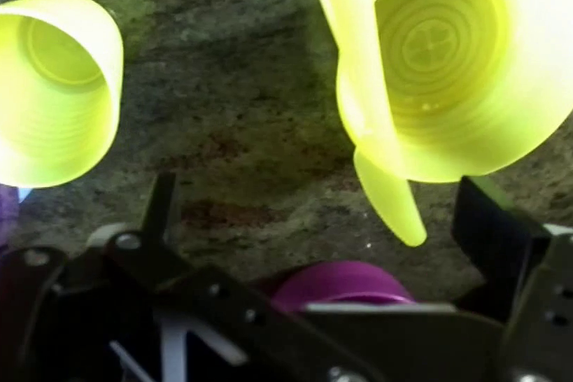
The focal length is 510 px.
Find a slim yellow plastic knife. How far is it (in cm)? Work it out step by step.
Position in the image: (365, 89)
Edge pixels: (337, 95), (385, 85)
Size in the image = sqrt((385 - 337)^2 + (95 - 85)^2) = 49 px
Physical size ≈ 2.2 cm
Distance = focal length * physical size / size in the image = 510 * 2.2 / 49 = 22.9 cm
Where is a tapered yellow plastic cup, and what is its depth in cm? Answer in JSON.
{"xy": [22, 95], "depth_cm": 26.3}
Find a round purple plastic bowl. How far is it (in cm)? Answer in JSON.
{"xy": [340, 284], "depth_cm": 31.7}
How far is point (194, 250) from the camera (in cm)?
34.4
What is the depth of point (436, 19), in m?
0.273
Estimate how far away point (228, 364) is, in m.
0.080
